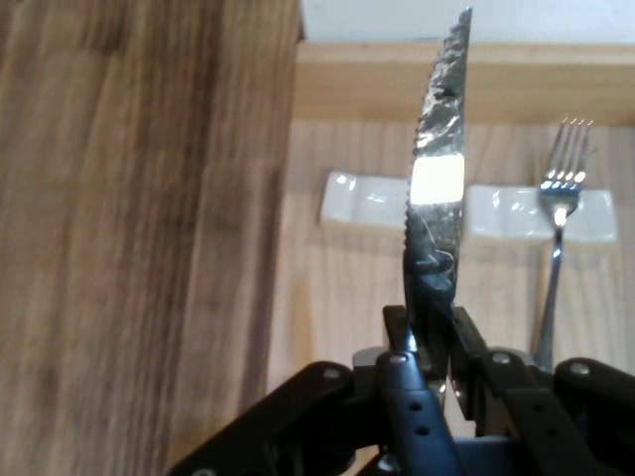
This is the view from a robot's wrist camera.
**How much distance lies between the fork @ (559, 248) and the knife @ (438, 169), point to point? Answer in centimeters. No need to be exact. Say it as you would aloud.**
thirty-two centimetres

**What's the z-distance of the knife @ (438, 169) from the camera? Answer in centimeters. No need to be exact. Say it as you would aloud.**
sixteen centimetres

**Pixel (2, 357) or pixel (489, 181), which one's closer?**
pixel (2, 357)

